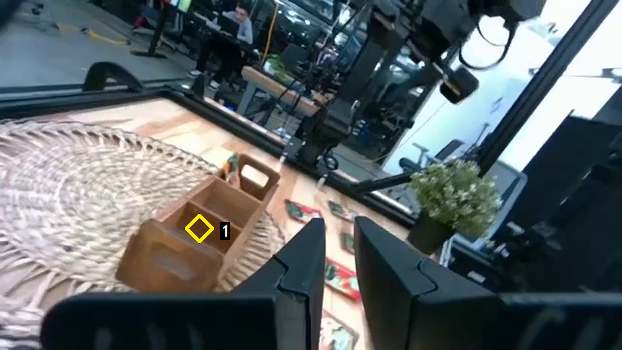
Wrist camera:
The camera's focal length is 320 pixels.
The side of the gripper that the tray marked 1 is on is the left.
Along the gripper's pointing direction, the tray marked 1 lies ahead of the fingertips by nineteen centimetres.
